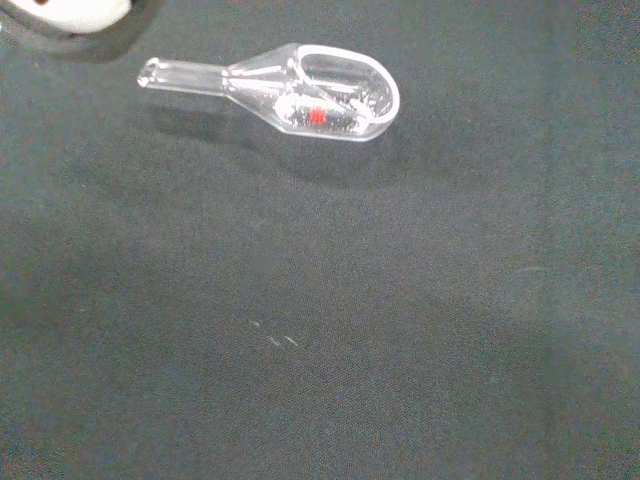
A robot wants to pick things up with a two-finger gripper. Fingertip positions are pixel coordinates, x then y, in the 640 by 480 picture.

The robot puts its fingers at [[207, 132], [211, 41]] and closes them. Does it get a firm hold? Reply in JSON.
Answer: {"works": true}

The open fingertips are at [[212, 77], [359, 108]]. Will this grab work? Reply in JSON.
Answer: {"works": false, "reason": "slips"}

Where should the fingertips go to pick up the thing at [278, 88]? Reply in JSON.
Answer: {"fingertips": [[267, 152], [303, 39]]}

